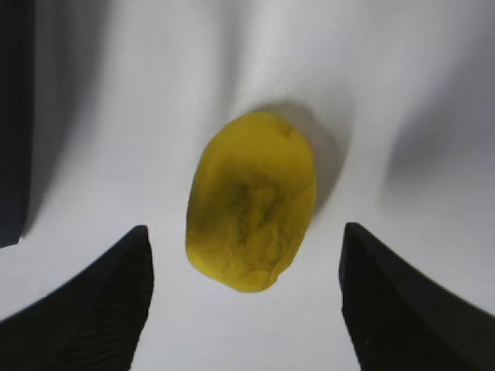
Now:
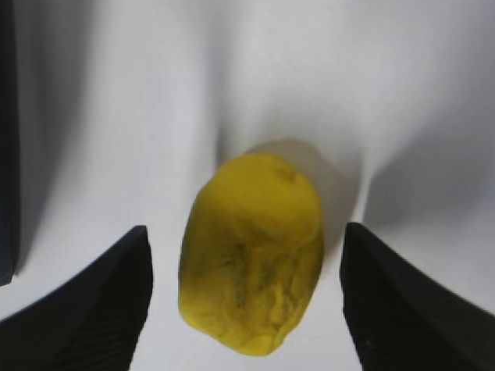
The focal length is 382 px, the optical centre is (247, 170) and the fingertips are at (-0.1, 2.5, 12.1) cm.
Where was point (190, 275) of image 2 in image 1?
[197, 216]
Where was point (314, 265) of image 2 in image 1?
[307, 207]
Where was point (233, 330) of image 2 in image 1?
[234, 264]
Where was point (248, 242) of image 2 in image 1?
[251, 185]
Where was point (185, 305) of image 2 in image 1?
[192, 245]
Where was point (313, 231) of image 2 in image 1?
[307, 177]
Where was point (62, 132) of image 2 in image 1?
[77, 96]
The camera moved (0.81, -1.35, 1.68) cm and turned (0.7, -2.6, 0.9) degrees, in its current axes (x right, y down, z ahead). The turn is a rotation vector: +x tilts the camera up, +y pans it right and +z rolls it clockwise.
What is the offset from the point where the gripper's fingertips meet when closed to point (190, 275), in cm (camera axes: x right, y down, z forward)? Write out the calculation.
In image 1: (197, 216)
Lens distortion: small
Without the rotation = (197, 216) rotated by (-0.7, 2.6, -0.9) degrees = (215, 221)
Shift in y = 221 − 275 = -54 px
Pixels from centre = 221 − 170 = 51 px
Depth = (focal length × move down − pixels from centre × move ahead) ÷ shift = (382 × (-1.35) − 51 × 1.68) ÷ (-54) = (-515.7 − 85.68) ÷ (-54) = -601.38 ÷ (-54) = 11.1 cm
Right of the camera = (x − centre x) × depth ÷ focal length = (190 − 247) × 11.1 ÷ 382 = -1.7 cm
Down from the camera = (y − centre y) × depth ÷ focal length = (275 − 170) × 11.1 ÷ 382 = 3.1 cm
From the fingertips = (right, down, depth) − fingertips = (-1.7, 3.1, 11.1) − (-0.1, 2.5, 12.1) = (-1.6, 0.6, -1.0) cm
Between the fingers? yes
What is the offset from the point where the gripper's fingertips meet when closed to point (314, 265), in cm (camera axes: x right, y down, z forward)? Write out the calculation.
In image 1: (307, 207)
Lens distortion: small
Without the rotation = (307, 207) rotated by (-0.7, 2.6, -0.9) degrees = (326, 211)
Shift in y = 211 − 265 = -54 px
Pixels from centre = 211 − 170 = 41 px
Depth = (focal length × move down − pixels from centre × move ahead) ÷ shift = (382 × (-1.35) − 41 × 1.68) ÷ (-54) = (-515.7 − 68.88) ÷ (-54) = -584.58 ÷ (-54) = 10.8 cm
Right of the camera = (x − centre x) × depth ÷ focal length = (314 − 247) × 10.8 ÷ 382 = 1.9 cm
Down from the camera = (y − centre y) × depth ÷ focal length = (265 − 170) × 10.8 ÷ 382 = 2.7 cm
From the fingertips = (right, down, depth) − fingertips = (1.9, 2.7, 10.8) − (-0.1, 2.5, 12.1) = (2.0, 0.2, -1.3) cm
Between the fingers? yes
